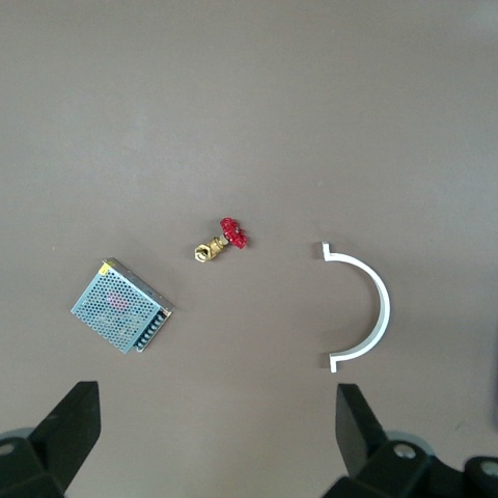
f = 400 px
How deep is the red valve relative to the fingertips, in the gripper's pointing direction (mm)?
about 424 mm
Is the red valve on the gripper's line, within 30 mm? Yes or no?
no
